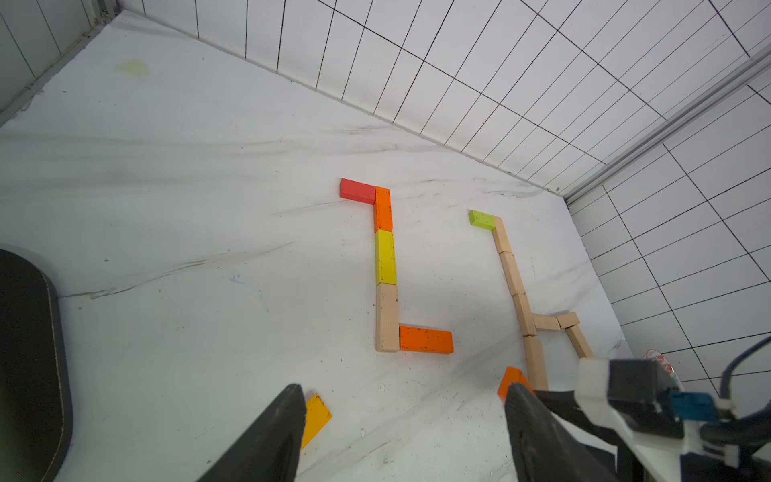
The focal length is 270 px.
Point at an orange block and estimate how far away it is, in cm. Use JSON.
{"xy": [427, 340], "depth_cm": 39.2}
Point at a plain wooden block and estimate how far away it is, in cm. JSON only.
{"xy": [386, 307], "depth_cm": 38.5}
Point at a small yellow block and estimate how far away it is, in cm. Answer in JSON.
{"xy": [384, 236], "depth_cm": 43.9}
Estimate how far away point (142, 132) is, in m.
0.350
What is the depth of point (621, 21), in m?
0.508
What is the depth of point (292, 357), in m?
0.312
